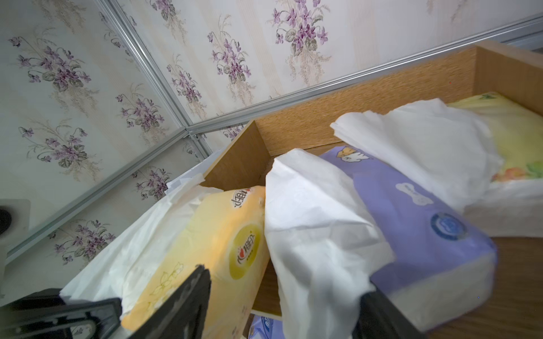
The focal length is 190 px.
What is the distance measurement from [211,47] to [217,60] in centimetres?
3.2

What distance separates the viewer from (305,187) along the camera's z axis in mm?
124

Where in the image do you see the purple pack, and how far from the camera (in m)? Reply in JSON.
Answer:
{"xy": [411, 211], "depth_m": 0.108}

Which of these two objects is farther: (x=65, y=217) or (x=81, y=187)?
(x=81, y=187)

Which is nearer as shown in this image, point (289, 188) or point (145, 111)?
point (289, 188)

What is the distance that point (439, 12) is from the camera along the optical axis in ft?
0.926

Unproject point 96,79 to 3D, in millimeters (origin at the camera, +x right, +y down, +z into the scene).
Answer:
(-512, -243, 553)

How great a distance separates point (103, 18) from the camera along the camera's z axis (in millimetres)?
561

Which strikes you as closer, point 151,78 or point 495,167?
point 495,167

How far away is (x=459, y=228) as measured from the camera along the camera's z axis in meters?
0.094

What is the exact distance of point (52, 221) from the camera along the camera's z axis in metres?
0.468

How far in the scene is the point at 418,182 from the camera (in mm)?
126

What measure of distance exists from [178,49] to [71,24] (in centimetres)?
27.2

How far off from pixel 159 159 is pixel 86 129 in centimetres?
20.3

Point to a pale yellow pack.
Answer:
[514,132]

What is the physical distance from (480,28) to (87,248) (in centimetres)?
96.1

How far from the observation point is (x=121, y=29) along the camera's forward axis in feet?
1.897

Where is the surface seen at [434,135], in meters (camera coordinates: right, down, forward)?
(0.122, -0.023, 0.144)

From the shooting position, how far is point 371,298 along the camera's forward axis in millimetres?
72
